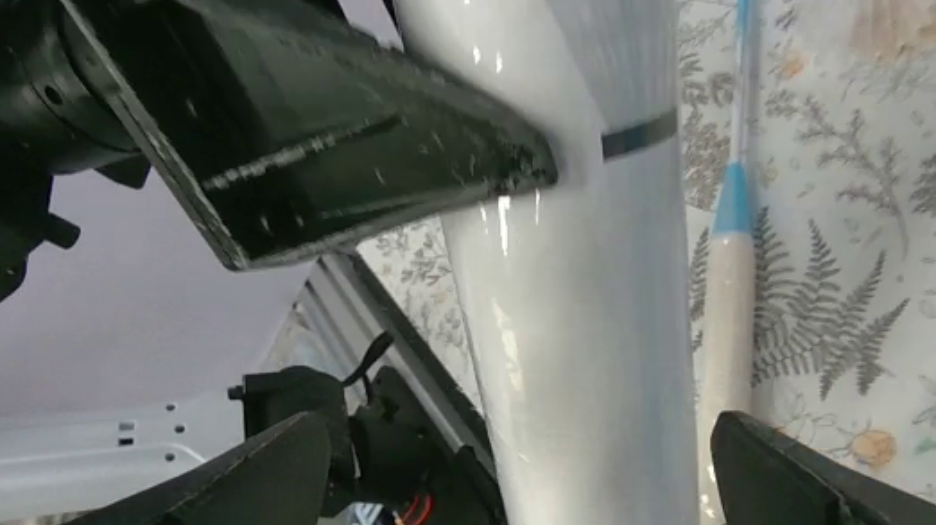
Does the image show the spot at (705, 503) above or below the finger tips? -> Below
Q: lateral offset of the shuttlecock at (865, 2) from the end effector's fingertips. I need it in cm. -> Right: 19 centimeters
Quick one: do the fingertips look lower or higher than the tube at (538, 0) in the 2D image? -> Lower
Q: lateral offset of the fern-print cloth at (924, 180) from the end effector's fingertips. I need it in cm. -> Right: 20 centimeters
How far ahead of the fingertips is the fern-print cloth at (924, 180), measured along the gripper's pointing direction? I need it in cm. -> 19 centimeters
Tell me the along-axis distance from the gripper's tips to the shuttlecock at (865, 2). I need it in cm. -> 30 centimeters
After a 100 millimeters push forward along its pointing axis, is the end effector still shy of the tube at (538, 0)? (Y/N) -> N
